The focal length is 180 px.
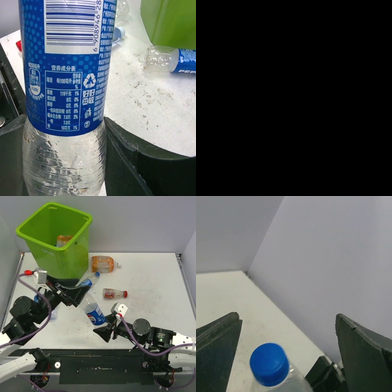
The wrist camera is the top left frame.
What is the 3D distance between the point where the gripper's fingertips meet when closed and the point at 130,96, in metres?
0.319

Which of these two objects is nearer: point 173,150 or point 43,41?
point 43,41

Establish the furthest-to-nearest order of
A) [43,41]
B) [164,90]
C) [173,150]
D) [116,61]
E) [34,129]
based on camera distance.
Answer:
[116,61] > [164,90] > [173,150] > [34,129] > [43,41]

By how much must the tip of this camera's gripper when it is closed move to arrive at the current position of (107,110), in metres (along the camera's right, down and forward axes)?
(0.049, 0.010, 0.281)

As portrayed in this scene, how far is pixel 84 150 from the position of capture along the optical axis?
0.337 feet

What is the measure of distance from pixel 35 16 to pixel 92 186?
0.102 metres

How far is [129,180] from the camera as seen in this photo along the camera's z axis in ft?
0.281

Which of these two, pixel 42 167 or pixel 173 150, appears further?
pixel 173 150

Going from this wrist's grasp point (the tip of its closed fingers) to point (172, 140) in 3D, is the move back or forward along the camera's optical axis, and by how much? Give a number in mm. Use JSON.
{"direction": "forward", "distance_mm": 244}

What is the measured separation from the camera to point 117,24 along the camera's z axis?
0.597m

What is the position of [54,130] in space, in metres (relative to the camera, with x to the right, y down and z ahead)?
(-0.024, 0.018, 0.094)

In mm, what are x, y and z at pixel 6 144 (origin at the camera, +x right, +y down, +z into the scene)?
(-47, 24, 85)

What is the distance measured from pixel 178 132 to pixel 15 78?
436 mm

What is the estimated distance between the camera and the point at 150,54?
45.2 cm

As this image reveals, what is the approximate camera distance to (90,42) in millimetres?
83

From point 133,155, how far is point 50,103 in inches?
1.81

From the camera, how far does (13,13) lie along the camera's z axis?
0.588 meters

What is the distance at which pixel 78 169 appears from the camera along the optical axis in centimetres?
10.4

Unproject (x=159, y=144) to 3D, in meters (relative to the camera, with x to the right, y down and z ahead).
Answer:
(0.123, 0.094, 0.386)

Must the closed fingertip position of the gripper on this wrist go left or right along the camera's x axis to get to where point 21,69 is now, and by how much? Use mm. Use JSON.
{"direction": "left", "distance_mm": 199}

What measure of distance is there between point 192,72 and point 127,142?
0.427 metres

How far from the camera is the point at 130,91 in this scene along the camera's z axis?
456mm

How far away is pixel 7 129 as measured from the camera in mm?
99

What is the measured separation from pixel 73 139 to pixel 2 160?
38 mm

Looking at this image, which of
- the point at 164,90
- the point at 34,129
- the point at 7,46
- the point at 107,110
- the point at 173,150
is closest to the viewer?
the point at 34,129
